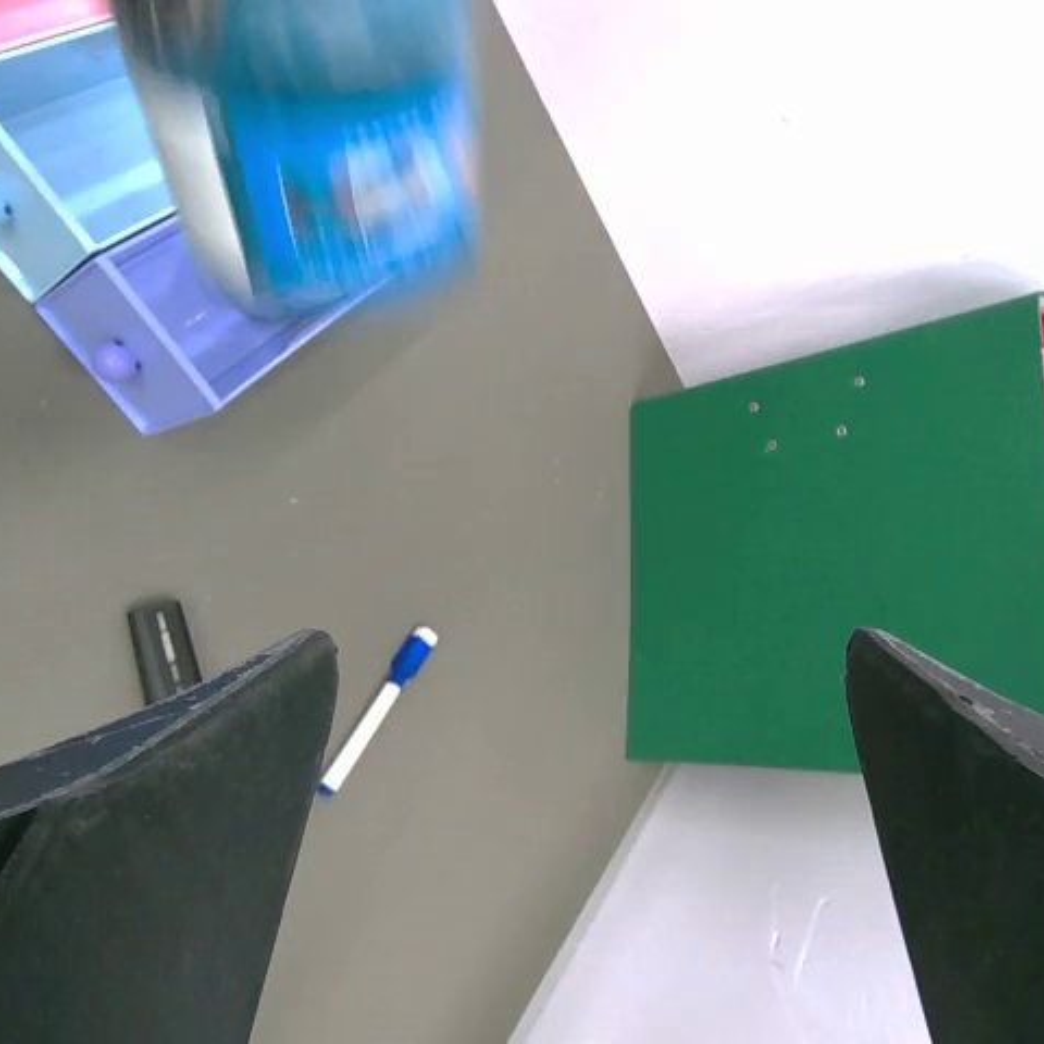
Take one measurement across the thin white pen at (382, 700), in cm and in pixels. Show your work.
True span ≈ 11.0 cm
Edges: (320, 793), (429, 630)
Apparent span = sqrt((429 - 320)^2 + (793 - 630)^2) = 196 px
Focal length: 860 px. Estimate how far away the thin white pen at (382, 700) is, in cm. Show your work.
Distance = focal length * true span / apparent span = 860 * 11.0 / 196 = 48.3 cm
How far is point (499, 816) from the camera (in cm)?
55.5
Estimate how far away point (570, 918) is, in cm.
59.1
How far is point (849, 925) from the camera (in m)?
0.56
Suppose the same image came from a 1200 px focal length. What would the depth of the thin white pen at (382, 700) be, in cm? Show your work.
Distance = focal length * true span / apparent span = 1200 * 11.0 / 196 = 67.3 cm
